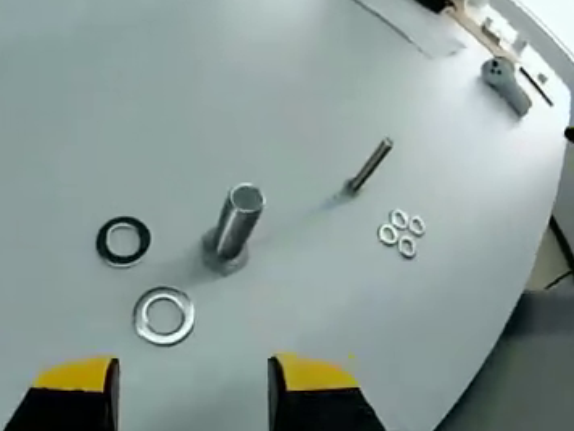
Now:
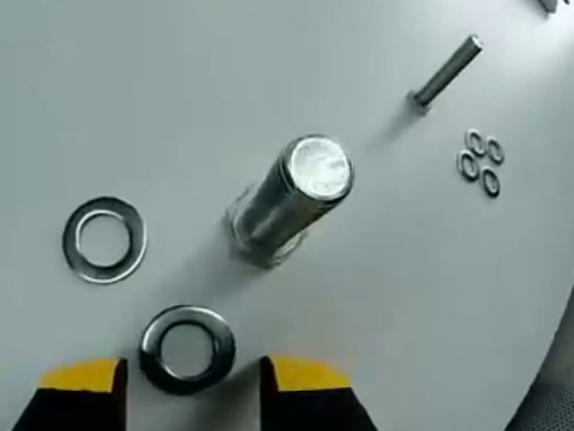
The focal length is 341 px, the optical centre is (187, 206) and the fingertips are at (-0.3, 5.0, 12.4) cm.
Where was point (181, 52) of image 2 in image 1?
[191, 131]
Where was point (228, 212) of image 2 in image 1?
[203, 236]
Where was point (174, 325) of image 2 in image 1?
[158, 299]
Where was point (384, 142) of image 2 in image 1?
[319, 212]
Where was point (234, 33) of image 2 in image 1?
[228, 124]
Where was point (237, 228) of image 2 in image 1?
[208, 244]
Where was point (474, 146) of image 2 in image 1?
[397, 222]
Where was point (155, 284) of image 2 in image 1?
[151, 271]
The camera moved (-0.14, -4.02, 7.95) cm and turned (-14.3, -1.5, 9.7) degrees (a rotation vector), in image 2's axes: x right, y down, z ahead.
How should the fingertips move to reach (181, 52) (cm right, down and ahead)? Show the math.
In image 1: (191, 131)
Lens distortion: too large to triangulate
Depth ~ 16.6 cm
Right of the camera ~ -0.3 cm
Down from the camera ~ -8.1 cm
Offset = (right, down, depth) - fingertips = (-0.3, -8.1, 16.6) - (-0.3, 5.0, 12.4) = (0.0, -13.1, 4.2) cm
Between the fingers? no
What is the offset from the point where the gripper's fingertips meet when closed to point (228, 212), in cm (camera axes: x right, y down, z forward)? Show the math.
In image 1: (203, 236)
Lens distortion: small
With the camera's turn undone = (203, 236) rotated by (14.3, 1.5, -9.7) degrees = (210, 147)
Disparity in y = 147 - 212 = -65 px
Pixels from centre = 147 - 206 = -59 px
Depth = (focal length * move down - pixels from centre * move ahead) / disparity = (341 * (-4.02) - (-59) * 7.95) / (-65) = (-1370.82 - (-469.05)) / (-65) = -901.77 / (-65) = 13.9 cm
Right of the camera = (x - centre x) * depth / focal length = (228 - 187) * 13.9 / 341 = 1.7 cm
Down from the camera = (y - centre y) * depth / focal length = (212 - 206) * 13.9 / 341 = 0.2 cm
Offset = (right, down, depth) - fingertips = (1.7, 0.2, 13.9) - (-0.3, 5.0, 12.4) = (2.0, -4.8, 1.5) cm
Between the fingers? no
